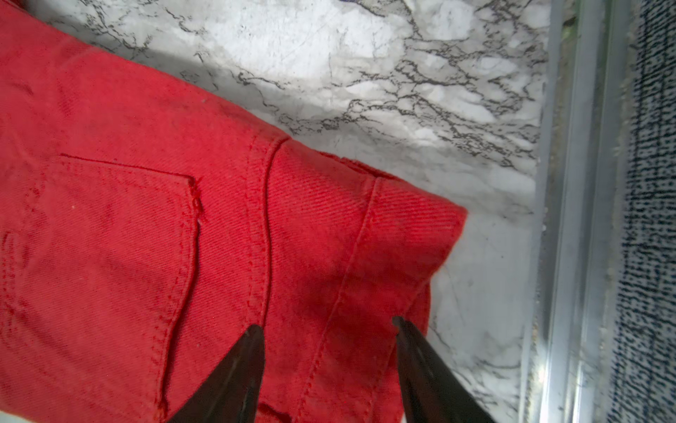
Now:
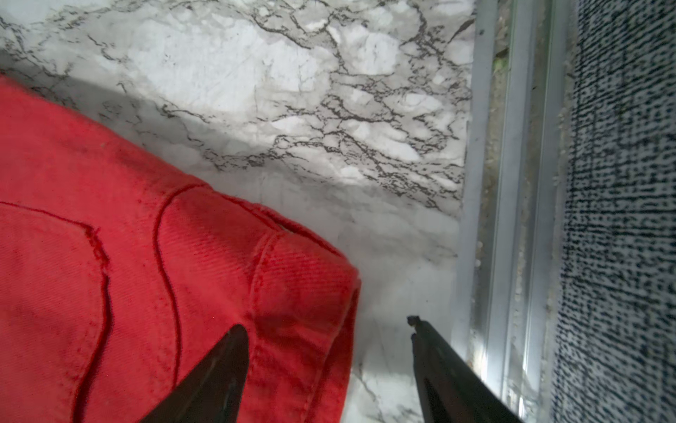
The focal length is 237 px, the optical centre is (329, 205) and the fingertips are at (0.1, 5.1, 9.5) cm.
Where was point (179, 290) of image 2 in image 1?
[279, 234]
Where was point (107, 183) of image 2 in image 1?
[212, 133]
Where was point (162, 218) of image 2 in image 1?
[273, 161]
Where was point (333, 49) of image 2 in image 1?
[407, 17]
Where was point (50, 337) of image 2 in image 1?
[142, 285]
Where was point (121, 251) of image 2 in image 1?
[223, 198]
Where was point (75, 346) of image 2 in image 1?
[166, 293]
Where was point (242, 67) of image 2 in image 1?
[317, 35]
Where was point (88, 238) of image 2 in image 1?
[189, 188]
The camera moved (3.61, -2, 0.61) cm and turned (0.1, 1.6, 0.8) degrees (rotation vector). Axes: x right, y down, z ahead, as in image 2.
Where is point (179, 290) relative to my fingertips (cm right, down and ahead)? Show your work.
Match in image 1: (279, 234)
Lens distortion: small
Corrected for the turn = (279, 234) rotated by (-0.1, -1.6, -0.8) degrees = (272, 235)
Parallax in x = 272 - 179 = 93 px
Pixels from centre = 272 - 329 = -57 px
Depth = (focal length * move right - pixels from centre * move ahead) / parallax = (237 * 3.61 - (-57) * 0.61) / 93 = (855.57 - (-34.77)) / 93 = 890.34 / 93 = 9.6 cm
Right of the camera: about -6.1 cm
Down from the camera: about 3.2 cm
Offset = (right, down, depth) - fingertips = (-6.1, 3.2, 9.6) - (0.1, 5.1, 9.5) = (-6.2, -1.9, 0.1) cm
Between the fingers? no
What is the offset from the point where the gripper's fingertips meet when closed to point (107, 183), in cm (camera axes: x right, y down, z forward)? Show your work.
Match in image 1: (212, 133)
Lens distortion: small
Corrected for the turn = (212, 133) rotated by (-0.1, -1.6, -0.8) degrees = (203, 134)
Parallax in x = 203 - 107 = 96 px
Pixels from centre = 203 - 329 = -126 px
Depth = (focal length * move right - pixels from centre * move ahead) / parallax = (237 * 3.61 - (-126) * 0.61) / 96 = (855.57 - (-76.86)) / 96 = 932.43 / 96 = 9.7 cm
Right of the camera = (x - centre x) * depth / focal length = (107 - 329) * 9.7 / 237 = -9.1 cm
Down from the camera = (y - centre y) * depth / focal length = (183 - 205) * 9.7 / 237 = -0.9 cm
Offset = (right, down, depth) - fingertips = (-9.1, -0.9, 9.7) - (0.1, 5.1, 9.5) = (-9.2, -6.0, 0.2) cm
Between the fingers? no
